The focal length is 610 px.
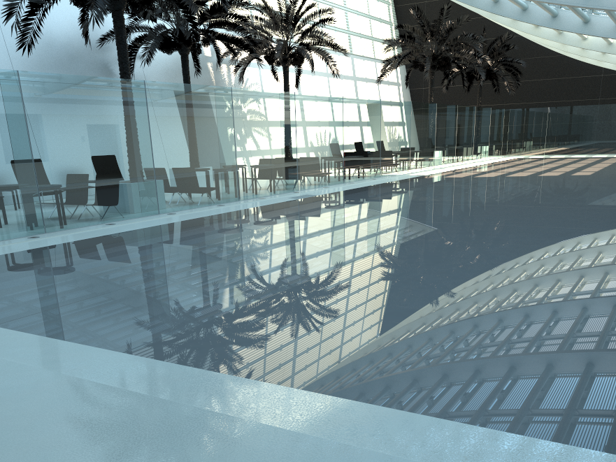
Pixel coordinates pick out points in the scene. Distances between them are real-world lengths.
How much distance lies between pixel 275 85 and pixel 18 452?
27163 millimetres

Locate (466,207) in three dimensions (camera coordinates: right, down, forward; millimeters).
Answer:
(3335, -464, 13219)

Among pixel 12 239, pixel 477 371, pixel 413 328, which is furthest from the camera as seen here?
pixel 12 239

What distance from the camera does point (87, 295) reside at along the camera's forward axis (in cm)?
648

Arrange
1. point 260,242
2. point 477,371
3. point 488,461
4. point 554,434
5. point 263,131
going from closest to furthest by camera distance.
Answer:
point 488,461 < point 554,434 < point 477,371 < point 260,242 < point 263,131

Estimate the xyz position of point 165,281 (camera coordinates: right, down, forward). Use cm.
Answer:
(-164, 58, 704)

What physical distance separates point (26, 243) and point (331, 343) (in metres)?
7.27

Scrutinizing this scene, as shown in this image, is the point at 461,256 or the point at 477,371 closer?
the point at 477,371

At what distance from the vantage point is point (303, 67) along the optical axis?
3142 centimetres

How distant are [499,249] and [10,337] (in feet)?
20.1

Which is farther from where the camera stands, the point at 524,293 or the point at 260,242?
the point at 260,242

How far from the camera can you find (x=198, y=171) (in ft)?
47.5

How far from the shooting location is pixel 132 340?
4.87 m

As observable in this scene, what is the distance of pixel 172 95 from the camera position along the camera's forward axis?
13736mm

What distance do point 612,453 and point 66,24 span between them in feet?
67.0

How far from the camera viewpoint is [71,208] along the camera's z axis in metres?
11.5

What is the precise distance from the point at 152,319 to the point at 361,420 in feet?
9.16

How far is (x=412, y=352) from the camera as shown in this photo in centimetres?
438

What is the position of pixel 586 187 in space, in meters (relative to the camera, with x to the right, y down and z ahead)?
(7.46, -1.12, 16.91)

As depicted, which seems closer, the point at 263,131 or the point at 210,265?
the point at 210,265

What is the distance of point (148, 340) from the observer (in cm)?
486

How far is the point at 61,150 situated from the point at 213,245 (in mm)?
3865

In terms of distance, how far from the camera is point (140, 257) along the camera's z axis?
862 cm
